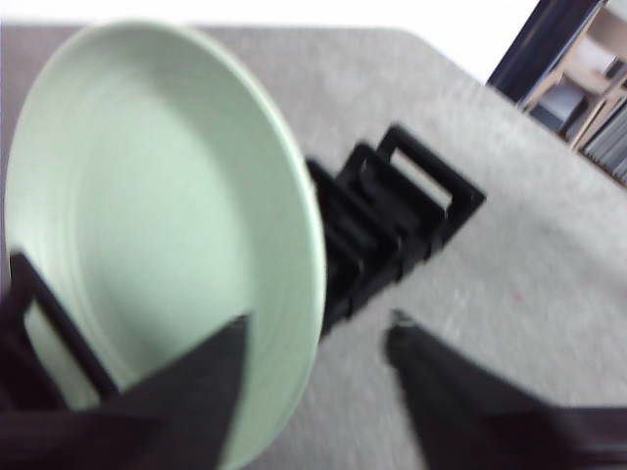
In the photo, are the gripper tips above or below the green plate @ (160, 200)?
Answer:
below
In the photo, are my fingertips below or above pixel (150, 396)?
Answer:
above
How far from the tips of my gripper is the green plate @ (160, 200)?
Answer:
around 12.4 centimetres
